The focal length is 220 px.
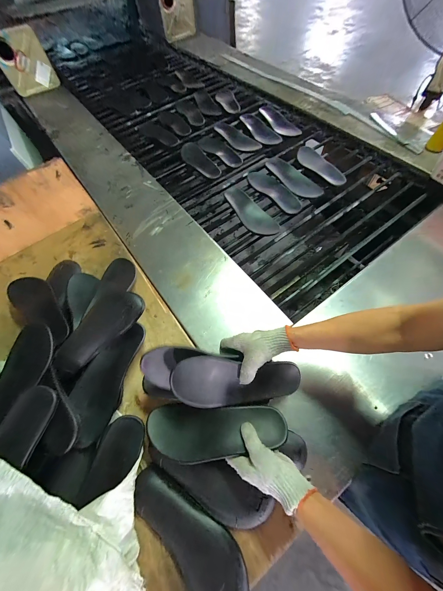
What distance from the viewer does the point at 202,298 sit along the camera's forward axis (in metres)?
0.622

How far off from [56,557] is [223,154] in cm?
117.6

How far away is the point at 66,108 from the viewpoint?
119.5 cm

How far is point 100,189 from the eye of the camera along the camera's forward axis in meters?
0.845

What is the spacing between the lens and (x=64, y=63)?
1.490 m

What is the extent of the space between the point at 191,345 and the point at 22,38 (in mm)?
1830

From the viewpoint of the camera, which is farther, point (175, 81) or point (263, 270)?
point (175, 81)

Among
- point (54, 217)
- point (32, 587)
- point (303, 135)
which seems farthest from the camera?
point (303, 135)

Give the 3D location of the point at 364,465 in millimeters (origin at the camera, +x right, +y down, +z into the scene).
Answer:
(270, 321, 408)

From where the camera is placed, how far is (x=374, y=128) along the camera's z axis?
85.9 centimetres

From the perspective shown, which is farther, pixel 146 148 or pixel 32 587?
pixel 146 148

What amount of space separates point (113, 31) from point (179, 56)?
0.925 m

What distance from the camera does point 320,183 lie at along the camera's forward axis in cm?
80.4

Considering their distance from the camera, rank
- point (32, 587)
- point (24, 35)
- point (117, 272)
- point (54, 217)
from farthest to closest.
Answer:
point (24, 35) → point (54, 217) → point (117, 272) → point (32, 587)

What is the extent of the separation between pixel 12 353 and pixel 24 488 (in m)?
0.297

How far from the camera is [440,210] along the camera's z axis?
69.3 centimetres

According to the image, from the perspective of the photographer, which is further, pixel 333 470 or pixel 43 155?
pixel 43 155

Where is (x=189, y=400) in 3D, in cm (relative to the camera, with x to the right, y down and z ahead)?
(-5.9, 19.6, 40.3)

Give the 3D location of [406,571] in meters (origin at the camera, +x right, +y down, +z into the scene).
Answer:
(0.219, 0.327, 0.256)

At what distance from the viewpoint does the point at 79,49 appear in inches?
58.34

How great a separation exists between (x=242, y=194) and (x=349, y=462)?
0.822 metres

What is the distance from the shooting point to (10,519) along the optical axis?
35.3 cm

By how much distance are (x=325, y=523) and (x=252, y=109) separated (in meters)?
1.447
